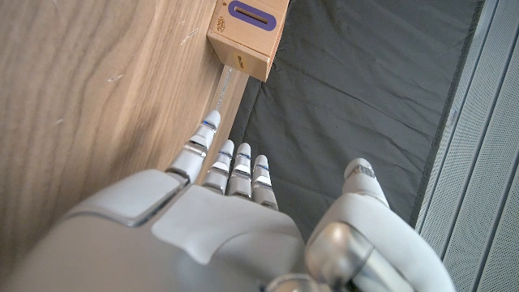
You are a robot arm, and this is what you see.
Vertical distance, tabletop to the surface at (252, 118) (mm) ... 58
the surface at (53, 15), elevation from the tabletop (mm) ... 0
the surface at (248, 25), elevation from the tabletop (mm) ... 48
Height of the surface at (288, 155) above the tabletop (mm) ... 232
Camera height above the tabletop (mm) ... 112
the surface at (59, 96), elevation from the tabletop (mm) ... 0
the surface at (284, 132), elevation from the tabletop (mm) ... 190
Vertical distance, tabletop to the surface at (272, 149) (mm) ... 166
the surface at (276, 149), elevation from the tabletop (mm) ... 180
